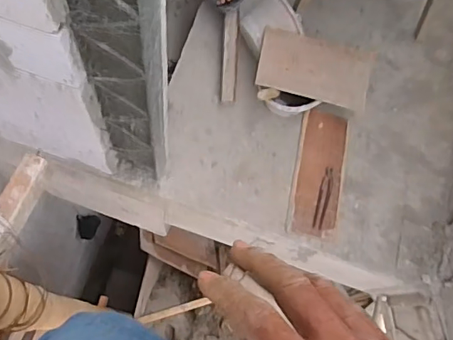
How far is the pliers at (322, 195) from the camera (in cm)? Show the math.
Opposite edges: (330, 167), (317, 230)
Real span across the view ≈ 21.8 cm
Span in pixels = √((330 - 317)² + (230 - 167)²) = 64 px
Focal length ≈ 480 px
Depth = focal length · real span / span in pixels = 480 · 21.8 / 64 = 163.5 cm
